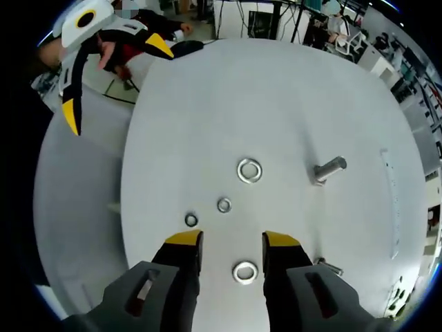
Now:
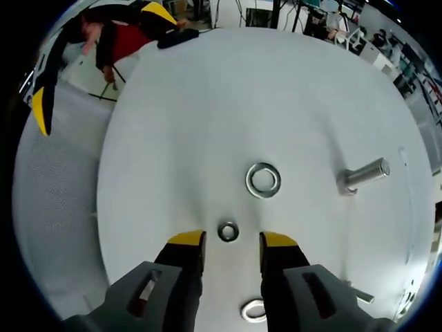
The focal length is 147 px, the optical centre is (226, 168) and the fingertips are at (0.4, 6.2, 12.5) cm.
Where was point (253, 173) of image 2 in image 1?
[243, 166]
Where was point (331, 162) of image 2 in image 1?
[304, 157]
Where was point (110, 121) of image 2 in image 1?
[130, 125]
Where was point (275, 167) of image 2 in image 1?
[258, 161]
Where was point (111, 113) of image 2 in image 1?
[130, 117]
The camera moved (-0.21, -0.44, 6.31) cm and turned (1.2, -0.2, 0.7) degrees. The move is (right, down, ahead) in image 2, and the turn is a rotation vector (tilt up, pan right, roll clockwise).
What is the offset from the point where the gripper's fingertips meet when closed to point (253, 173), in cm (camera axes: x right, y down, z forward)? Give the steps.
Match in image 1: (243, 166)
Lens distortion: small
Without the rotation = (243, 166) rotated by (-1.2, 0.2, -0.7) degrees = (244, 169)
Shift in x = 244 - 253 = -9 px, too small to triangulate
Estimated depth ≈ 13.5 cm
Right of the camera = (x - centre x) * depth / focal length = (253 - 226) * 13.5 / 147 = 2.5 cm
Down from the camera = (y - centre y) * depth / focal length = (173 - 168) * 13.5 / 147 = 0.5 cm
From the fingertips = (right, down, depth) - fingertips = (2.5, 0.5, 13.5) - (0.4, 6.2, 12.5) = (2.1, -5.7, 1.0) cm
Would the fingertips close on that exact spot? no
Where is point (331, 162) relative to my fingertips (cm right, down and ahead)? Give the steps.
Match in image 1: (304, 157)
Lens distortion: too large to triangulate
Estimated depth ≈ 13.7 cm
Right of the camera ≈ 12.1 cm
Down from the camera ≈ -0.7 cm
From the fingertips = (right, down, depth) - fingertips = (12.1, -0.7, 13.7) - (0.4, 6.2, 12.5) = (11.7, -6.9, 1.2) cm
Would the fingertips close on that exact spot? no
